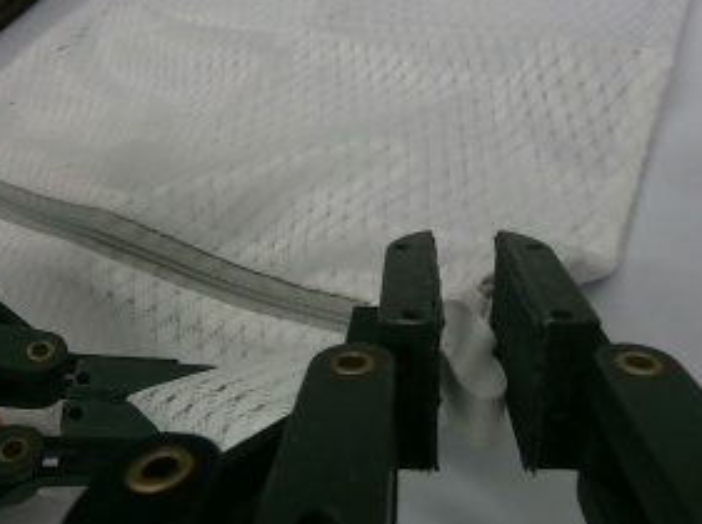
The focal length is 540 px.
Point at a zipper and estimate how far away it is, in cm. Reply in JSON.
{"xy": [141, 248], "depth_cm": 17.7}
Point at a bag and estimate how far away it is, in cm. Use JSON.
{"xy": [390, 103], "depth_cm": 20.0}
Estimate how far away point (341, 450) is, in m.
0.056
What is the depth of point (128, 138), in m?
0.217
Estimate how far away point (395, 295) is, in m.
0.083
